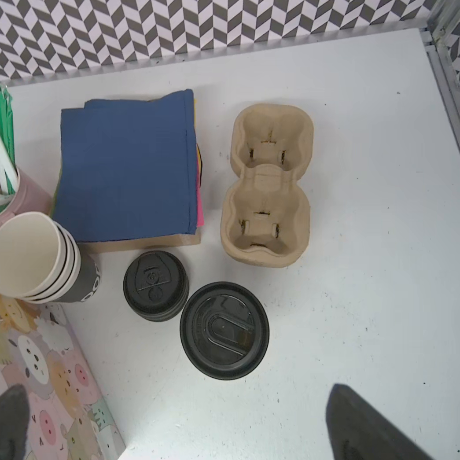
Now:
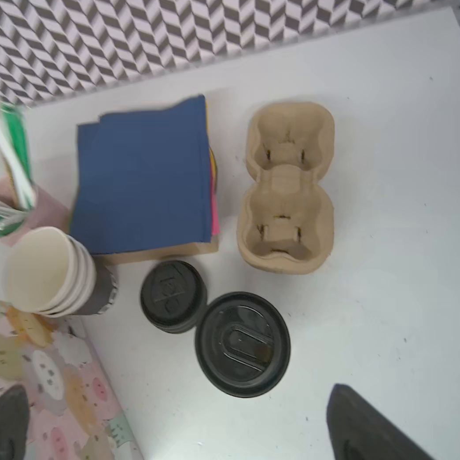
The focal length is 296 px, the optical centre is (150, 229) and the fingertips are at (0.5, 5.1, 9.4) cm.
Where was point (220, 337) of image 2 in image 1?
[205, 324]
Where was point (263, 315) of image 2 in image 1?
[245, 304]
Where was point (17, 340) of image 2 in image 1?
[3, 325]
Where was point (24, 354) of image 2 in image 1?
[10, 338]
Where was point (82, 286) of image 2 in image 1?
[68, 273]
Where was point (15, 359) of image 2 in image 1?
[2, 343]
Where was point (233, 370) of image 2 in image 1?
[217, 354]
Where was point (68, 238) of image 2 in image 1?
[56, 225]
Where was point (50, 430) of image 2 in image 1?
[39, 413]
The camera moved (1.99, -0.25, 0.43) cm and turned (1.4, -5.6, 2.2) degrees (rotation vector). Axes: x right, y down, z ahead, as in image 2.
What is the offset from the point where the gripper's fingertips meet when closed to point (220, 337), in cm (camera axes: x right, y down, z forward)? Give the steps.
Same point in image 1: (205, 324)
Lens distortion: small
With the camera's turn undone = (205, 324) rotated by (-1.4, 5.6, -2.2) degrees = (240, 332)
Shift in x = 240 − 220 = 20 px
Pixels from centre = 240 − 150 = 90 px
Depth = (focal length × move right − pixels from centre × move ahead) ÷ shift = (296 × 1.99 − 90 × 0.43) ÷ 20 = (589.04 − 38.7) ÷ 20 = 550.34 ÷ 20 = 27.5 cm
Right of the camera ≈ 6.4 cm
Down from the camera ≈ 9.4 cm
Offset = (right, down, depth) − fingertips = (6.4, 9.4, 27.5) − (0.5, 5.1, 9.4) = (5.9, 4.3, 18.1) cm
Would closing now pinch that exact spot? no
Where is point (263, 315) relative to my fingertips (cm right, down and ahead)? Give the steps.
Same point in image 1: (245, 304)
Lens distortion: small
With the camera's turn undone = (245, 304) rotated by (-1.4, 5.6, -2.2) degrees = (282, 310)
Shift in x = 282 − 263 = 19 px
Pixels from centre = 282 − 150 = 132 px
Depth = (focal length × move right − pixels from centre × move ahead) ÷ shift = (296 × 1.99 − 132 × 0.43) ÷ 19 = (589.04 − 56.76) ÷ 19 = 532.28 ÷ 19 = 28.0 cm
Right of the camera ≈ 10.6 cm
Down from the camera ≈ 7.6 cm
Offset = (right, down, depth) − fingertips = (10.6, 7.6, 28.0) − (0.5, 5.1, 9.4) = (10.1, 2.5, 18.6) cm
Would closing now pinch that exact spot? no
